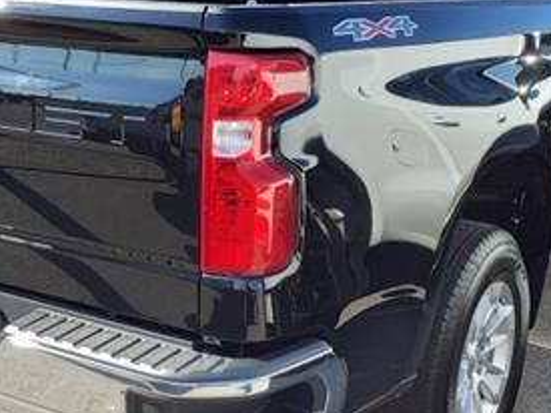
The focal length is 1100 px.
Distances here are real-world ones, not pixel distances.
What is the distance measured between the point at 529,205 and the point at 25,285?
6.56 feet

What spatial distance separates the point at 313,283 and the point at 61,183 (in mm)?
681

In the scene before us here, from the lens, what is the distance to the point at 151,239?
8.67ft

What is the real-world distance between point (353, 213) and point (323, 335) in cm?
31

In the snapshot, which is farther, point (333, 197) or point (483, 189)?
point (483, 189)

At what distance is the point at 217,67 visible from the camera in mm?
2483

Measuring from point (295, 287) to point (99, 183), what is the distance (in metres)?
0.54

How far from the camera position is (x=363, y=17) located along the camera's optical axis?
9.18 feet

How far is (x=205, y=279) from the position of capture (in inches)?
102

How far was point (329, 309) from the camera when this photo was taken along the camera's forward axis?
2766mm

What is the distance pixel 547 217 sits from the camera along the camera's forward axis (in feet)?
13.5

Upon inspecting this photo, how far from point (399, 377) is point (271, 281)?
0.73 metres

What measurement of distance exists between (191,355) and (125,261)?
289mm

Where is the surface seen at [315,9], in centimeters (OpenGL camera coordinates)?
(10, 47, -263)

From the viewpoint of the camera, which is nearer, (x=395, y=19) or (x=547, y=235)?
(x=395, y=19)

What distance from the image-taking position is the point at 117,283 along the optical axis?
273 cm

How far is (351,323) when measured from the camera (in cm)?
286

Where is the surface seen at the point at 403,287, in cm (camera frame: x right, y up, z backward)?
(35, -22, -305)

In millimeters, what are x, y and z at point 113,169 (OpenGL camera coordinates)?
(-394, 90, -2646)

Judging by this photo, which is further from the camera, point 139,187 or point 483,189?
point 483,189

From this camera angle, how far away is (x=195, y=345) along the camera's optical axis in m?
2.65
